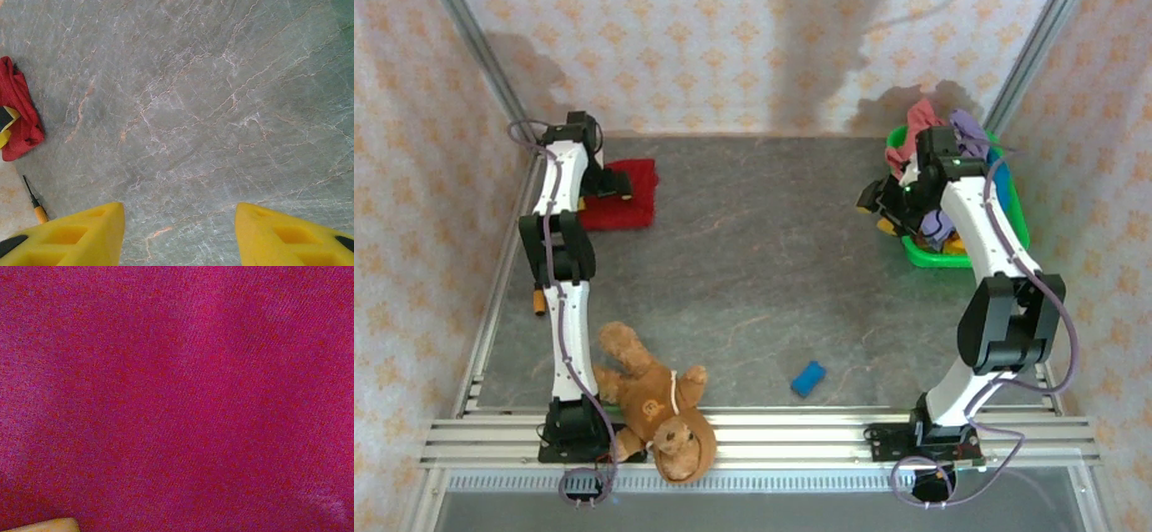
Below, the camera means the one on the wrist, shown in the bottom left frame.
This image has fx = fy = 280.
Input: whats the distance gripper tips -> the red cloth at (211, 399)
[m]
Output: 0.044
